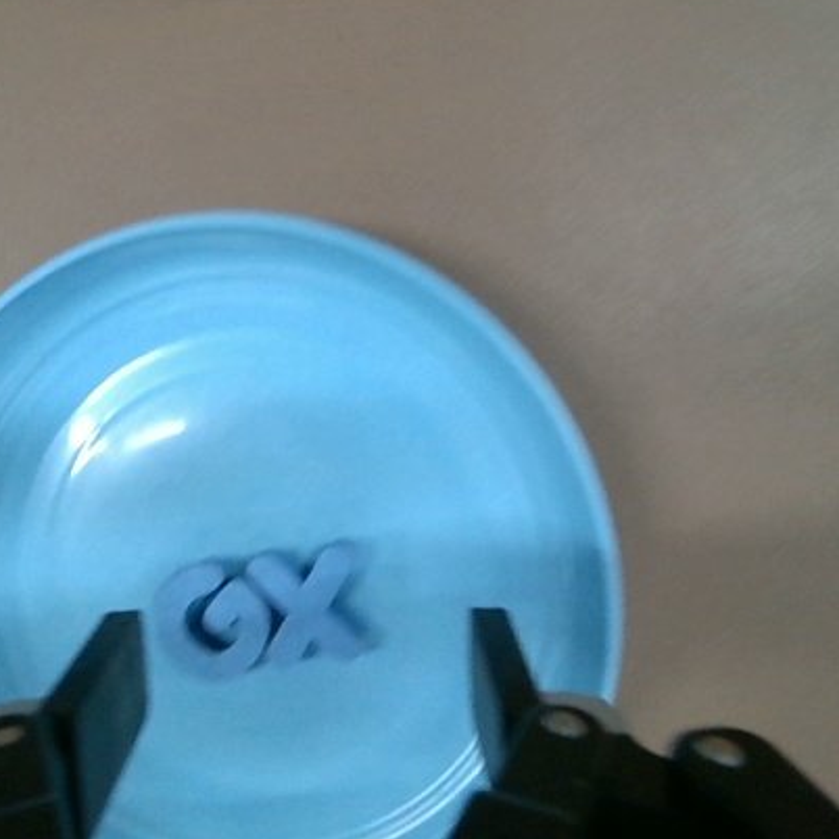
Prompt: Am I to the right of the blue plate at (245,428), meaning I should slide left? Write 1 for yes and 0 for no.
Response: 1

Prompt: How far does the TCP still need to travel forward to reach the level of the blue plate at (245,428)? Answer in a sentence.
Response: Moving straight along its axis, the tool tip reaches the level of the blue plate at (245,428) after 2.8 in.

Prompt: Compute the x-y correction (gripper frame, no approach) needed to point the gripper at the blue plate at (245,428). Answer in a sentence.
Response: The sideways and vertical offset from the gripper's axis to the blue plate at (245,428) is 0.8 in left and 1.1 in up.

